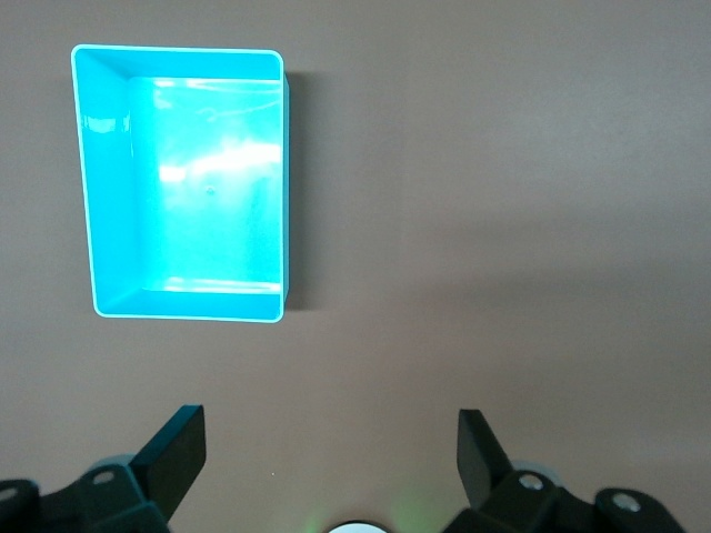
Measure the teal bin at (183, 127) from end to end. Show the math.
Real span ≈ 32.5 cm
Opposite edges: (180, 49), (180, 318)
Apparent span = 318 − 49 = 269 px
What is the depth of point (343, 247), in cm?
62.5
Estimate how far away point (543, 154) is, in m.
0.60
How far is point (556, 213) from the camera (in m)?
0.62
